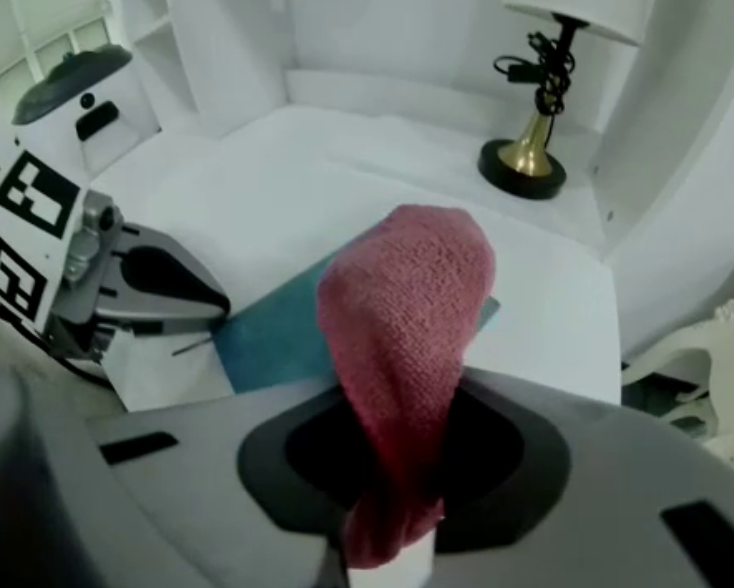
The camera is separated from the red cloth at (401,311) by eight centimetres.
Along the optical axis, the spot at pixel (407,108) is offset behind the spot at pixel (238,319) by seventeen centimetres.
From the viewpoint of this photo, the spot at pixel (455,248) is nine centimetres away.
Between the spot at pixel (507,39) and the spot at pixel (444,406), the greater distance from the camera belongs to the spot at pixel (507,39).
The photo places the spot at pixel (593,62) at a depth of eighteen centimetres.
